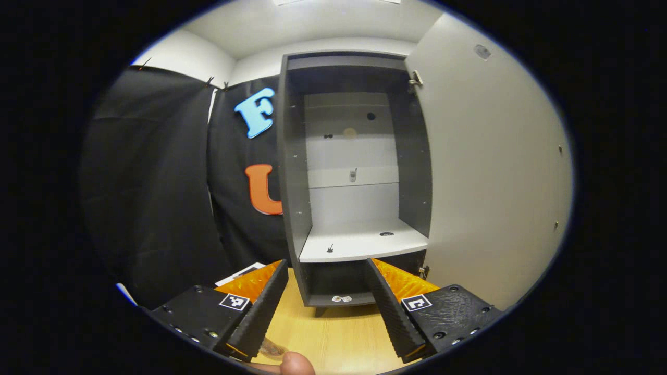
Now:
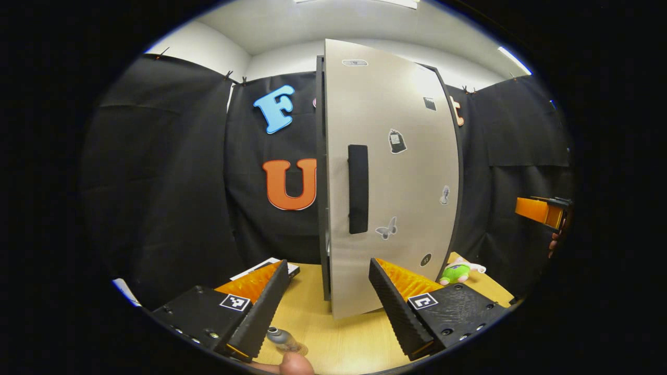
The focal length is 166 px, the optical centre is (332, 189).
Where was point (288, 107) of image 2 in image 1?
[268, 110]
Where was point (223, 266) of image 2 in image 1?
[212, 271]
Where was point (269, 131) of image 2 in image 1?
[250, 135]
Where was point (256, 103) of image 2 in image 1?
[237, 107]
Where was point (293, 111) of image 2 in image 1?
[273, 113]
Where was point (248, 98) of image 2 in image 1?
[229, 103]
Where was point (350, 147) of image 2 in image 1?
moved
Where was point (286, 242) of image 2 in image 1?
[272, 247]
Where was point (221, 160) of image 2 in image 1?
[204, 167]
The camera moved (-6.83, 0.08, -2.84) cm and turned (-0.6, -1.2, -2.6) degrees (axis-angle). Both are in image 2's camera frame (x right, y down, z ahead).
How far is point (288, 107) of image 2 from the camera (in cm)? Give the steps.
Same point in image 1: (268, 110)
Lens distortion: too large to triangulate
Depth by eye ≈ 81.4 cm
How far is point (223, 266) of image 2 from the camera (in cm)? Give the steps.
Same point in image 1: (212, 271)
Lens distortion: too large to triangulate
Depth by eye ≈ 73.6 cm
